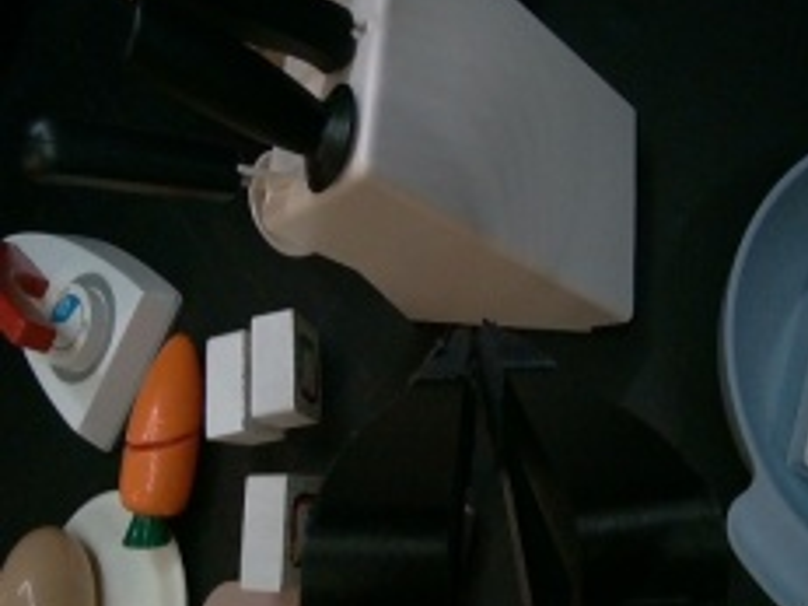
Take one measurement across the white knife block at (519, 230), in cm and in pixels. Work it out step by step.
Physical size ~ 14.2 cm
Endpoints: (340, 74), (622, 321)
Size in the image = sqrt((622 - 340)**2 + (321 - 74)**2) = 375 px
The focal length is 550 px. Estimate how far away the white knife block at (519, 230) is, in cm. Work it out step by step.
Depth = focal length * physical size / size in the image = 550 * 14.2 / 375 = 20.8 cm
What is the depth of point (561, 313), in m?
0.246
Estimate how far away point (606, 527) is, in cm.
7.2
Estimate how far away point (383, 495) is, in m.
0.078
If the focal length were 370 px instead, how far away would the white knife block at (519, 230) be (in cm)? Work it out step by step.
Depth = focal length * physical size / size in the image = 370 * 14.2 / 375 = 14.0 cm
